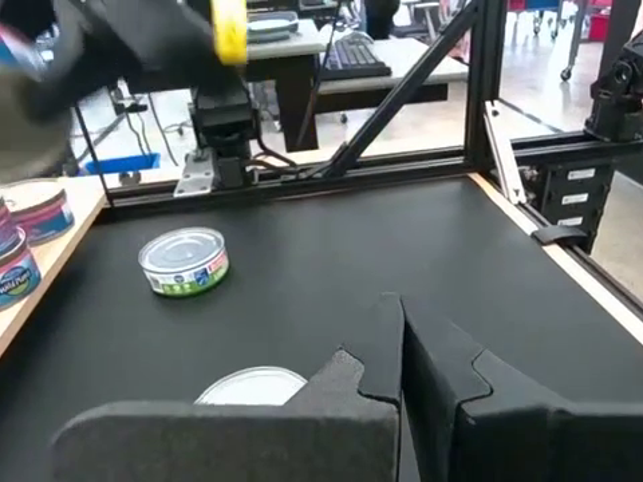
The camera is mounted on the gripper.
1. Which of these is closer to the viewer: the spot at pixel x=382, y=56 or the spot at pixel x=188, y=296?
The spot at pixel x=188, y=296 is closer.
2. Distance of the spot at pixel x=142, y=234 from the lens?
I'd say 57 centimeters.
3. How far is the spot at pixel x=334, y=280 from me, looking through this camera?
Depth: 45 centimeters.
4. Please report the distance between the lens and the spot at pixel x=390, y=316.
9 centimeters, roughly.
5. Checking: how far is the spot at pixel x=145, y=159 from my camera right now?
The depth is 274 centimeters.
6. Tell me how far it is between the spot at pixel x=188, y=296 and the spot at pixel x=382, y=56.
That's roughly 89 centimeters.
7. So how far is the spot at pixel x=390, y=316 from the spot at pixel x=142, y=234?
Close to 54 centimeters.
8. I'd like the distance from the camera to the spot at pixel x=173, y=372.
Around 36 centimeters.
